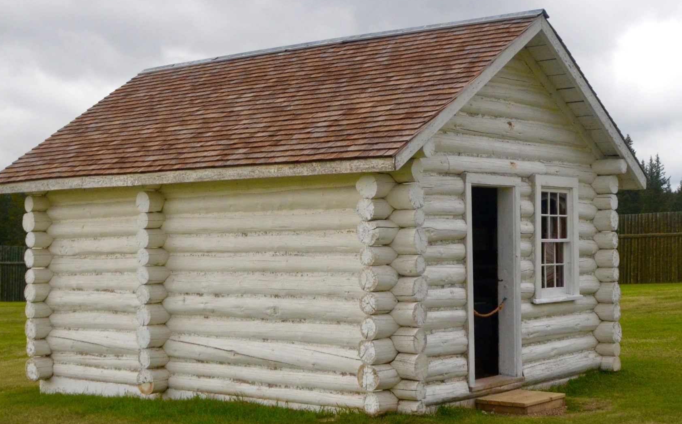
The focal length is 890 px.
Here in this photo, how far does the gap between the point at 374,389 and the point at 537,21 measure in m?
5.01

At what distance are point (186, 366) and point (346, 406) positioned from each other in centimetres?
260

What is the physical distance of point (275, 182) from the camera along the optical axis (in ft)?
34.1

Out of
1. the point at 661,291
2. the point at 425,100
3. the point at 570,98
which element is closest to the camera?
the point at 425,100

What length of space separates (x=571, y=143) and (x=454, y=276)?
3.42 m

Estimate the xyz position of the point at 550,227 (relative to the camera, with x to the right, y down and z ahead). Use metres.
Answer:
(2.82, 0.21, 11.99)

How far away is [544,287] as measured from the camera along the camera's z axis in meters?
12.0

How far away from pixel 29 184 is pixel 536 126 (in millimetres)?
7003

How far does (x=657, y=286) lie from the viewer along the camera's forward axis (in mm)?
27757

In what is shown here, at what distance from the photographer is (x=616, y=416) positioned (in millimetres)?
10110

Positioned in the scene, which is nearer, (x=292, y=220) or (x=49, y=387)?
(x=292, y=220)

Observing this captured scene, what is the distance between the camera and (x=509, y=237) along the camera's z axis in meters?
11.1

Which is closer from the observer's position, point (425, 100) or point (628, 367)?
point (425, 100)

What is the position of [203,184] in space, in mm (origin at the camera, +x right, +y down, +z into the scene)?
(-1711, -346, 11054)

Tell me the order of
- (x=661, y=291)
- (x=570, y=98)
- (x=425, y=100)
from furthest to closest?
(x=661, y=291), (x=570, y=98), (x=425, y=100)

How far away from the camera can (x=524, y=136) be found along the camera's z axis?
11.5 m

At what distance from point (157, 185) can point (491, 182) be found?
4195 mm

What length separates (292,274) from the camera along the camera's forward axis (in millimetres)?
10231

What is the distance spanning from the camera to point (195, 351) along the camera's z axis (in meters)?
11.1

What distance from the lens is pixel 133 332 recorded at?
1180cm

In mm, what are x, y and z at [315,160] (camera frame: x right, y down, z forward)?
(-268, -538, 9336)

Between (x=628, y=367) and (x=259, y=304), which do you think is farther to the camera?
(x=628, y=367)

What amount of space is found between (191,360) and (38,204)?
3.49m
